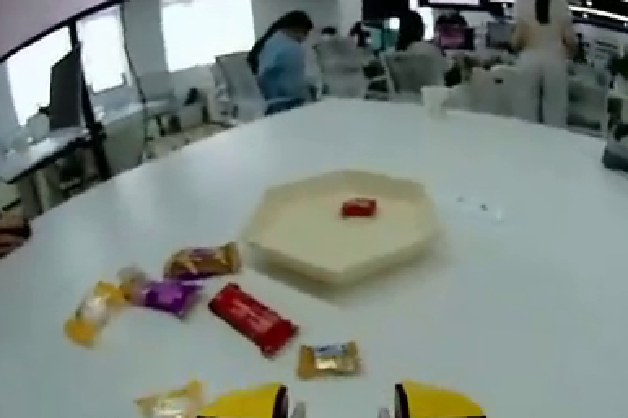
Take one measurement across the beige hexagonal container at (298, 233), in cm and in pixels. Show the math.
True size ≈ 20.3 cm
Edge pixels: (250, 250), (432, 204)
Size in the image = sqrt((432 - 250)^2 + (250 - 204)^2) = 188 px
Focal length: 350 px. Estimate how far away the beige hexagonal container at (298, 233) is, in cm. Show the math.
Distance = focal length * true size / size in the image = 350 * 20.3 / 188 = 37.8 cm
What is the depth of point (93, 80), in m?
3.38
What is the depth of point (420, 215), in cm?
38.2
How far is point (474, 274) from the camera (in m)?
0.31
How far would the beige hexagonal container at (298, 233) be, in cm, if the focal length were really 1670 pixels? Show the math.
Distance = focal length * true size / size in the image = 1670 * 20.3 / 188 = 180.3 cm
